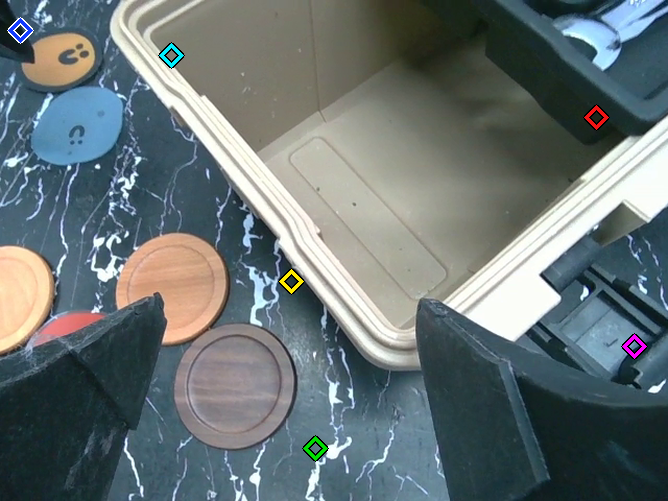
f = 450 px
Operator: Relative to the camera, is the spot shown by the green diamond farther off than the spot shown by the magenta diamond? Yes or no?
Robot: Yes.
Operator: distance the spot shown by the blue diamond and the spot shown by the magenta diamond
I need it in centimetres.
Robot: About 45.1 cm.
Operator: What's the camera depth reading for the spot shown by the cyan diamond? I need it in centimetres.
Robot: About 25.3 cm.
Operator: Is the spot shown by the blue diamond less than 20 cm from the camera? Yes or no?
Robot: No.
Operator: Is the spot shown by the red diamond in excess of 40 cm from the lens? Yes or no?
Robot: No.
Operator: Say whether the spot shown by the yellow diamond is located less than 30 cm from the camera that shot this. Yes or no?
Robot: No.
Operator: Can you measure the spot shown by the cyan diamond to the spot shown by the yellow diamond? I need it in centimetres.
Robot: About 18.0 cm.
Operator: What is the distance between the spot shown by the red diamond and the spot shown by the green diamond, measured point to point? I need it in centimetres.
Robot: About 26.2 cm.
